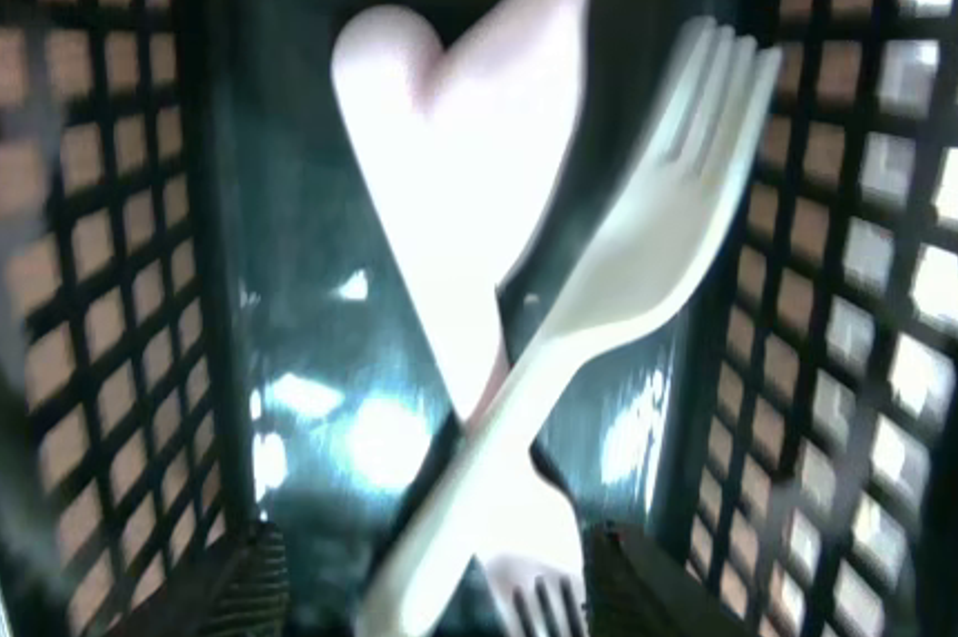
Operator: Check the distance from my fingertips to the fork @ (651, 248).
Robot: Approximately 8.2cm.
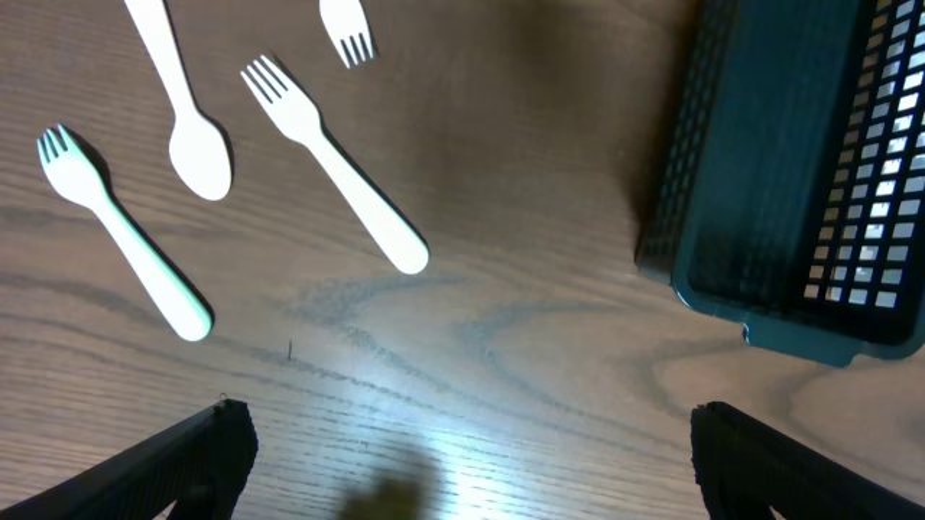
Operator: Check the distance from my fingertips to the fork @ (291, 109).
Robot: Approximately 25.8cm.
